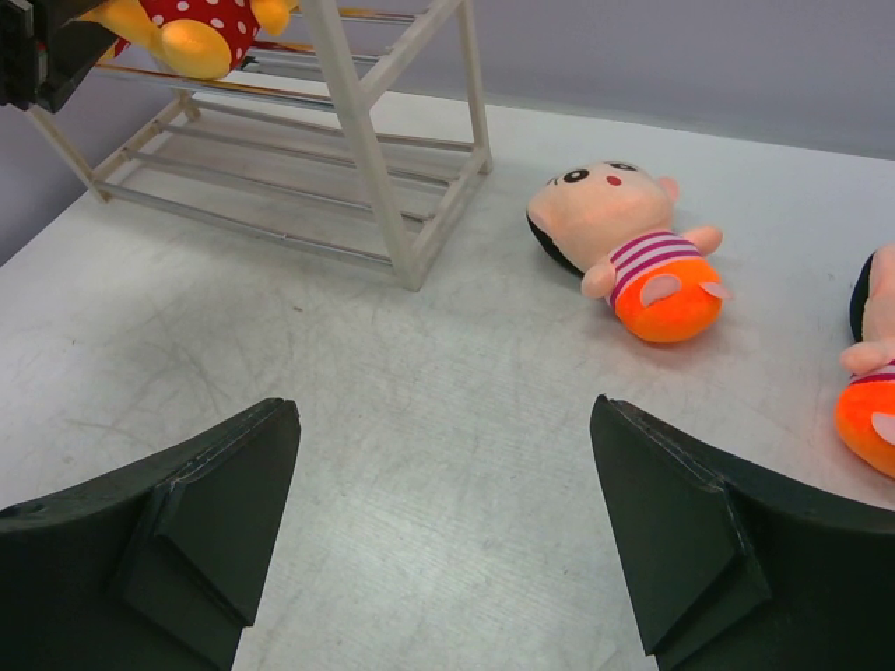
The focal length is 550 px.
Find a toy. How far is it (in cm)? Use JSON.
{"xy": [602, 217], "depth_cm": 42.2}
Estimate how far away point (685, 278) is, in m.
0.388
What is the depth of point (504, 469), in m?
0.402
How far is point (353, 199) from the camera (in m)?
0.602
